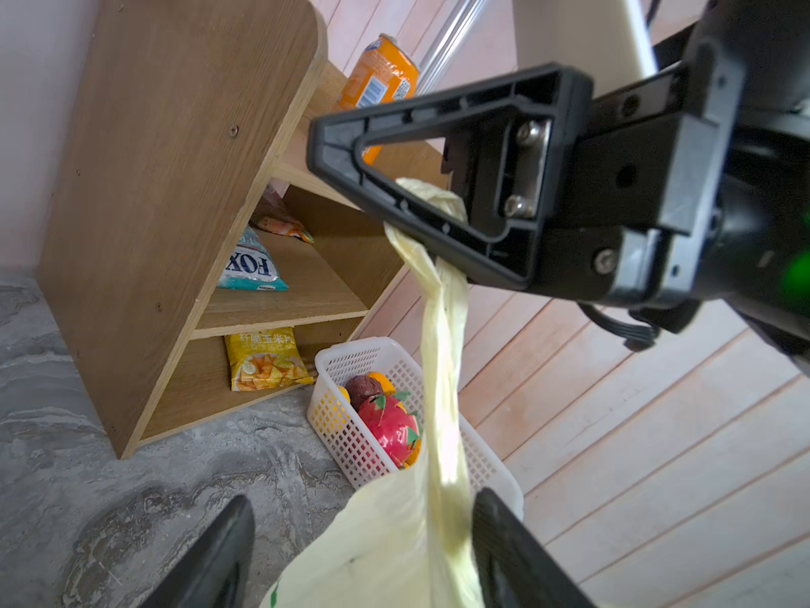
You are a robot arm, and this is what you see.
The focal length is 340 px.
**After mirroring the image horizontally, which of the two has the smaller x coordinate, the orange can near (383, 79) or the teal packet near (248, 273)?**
the orange can

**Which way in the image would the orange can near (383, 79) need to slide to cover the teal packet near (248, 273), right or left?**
left

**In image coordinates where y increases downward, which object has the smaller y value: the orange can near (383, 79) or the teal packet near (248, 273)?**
the orange can

